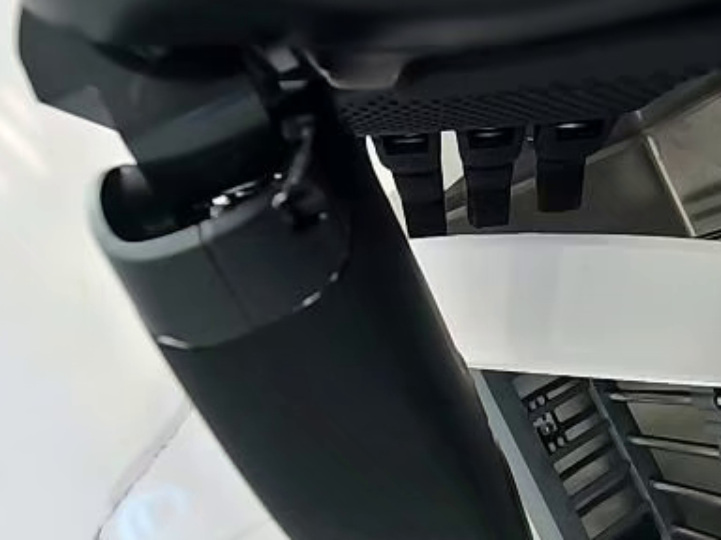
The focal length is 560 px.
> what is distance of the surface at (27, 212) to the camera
45.5 centimeters
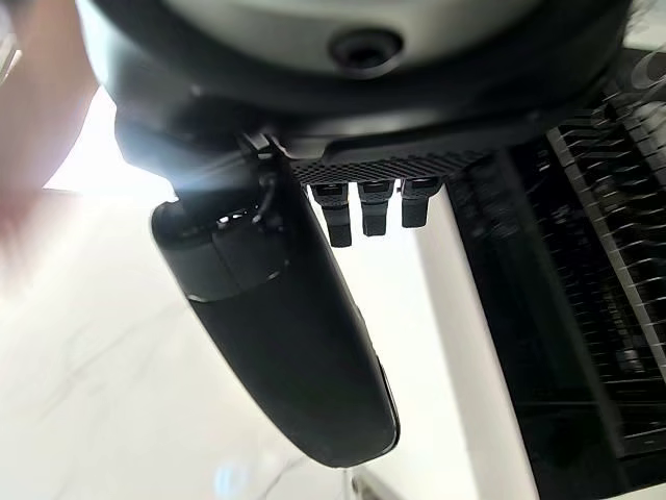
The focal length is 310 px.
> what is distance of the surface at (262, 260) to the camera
6.1 centimeters
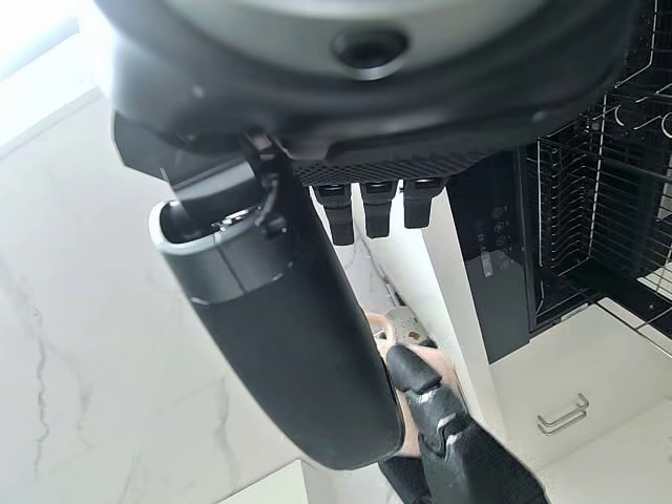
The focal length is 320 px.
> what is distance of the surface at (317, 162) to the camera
7.4 centimeters
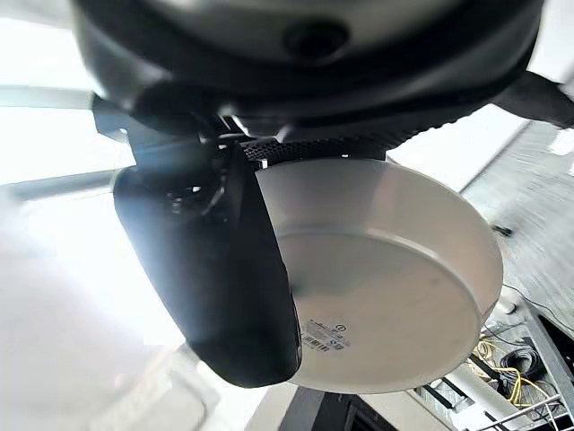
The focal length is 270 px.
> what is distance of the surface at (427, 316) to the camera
12.2 centimeters
